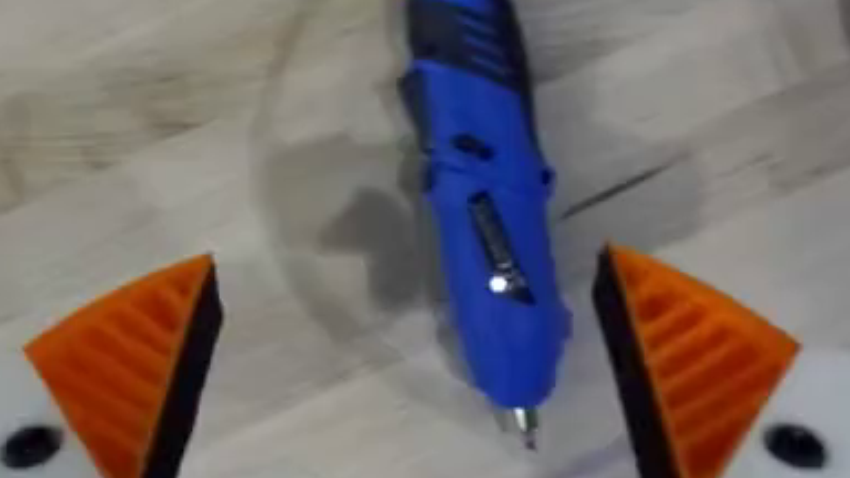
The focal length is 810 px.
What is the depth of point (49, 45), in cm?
36.1
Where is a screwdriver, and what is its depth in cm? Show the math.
Pixel: (472, 180)
Edges: (427, 199), (549, 173)
Apparent size = sqrt((549 - 427)^2 + (199 - 173)^2) = 125 px
Physical size: about 5.1 cm
Depth = focal length * physical size / apparent size = 810 * 5.1 / 125 = 33.0 cm
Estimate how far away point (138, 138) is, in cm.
36.6
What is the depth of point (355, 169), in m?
0.367
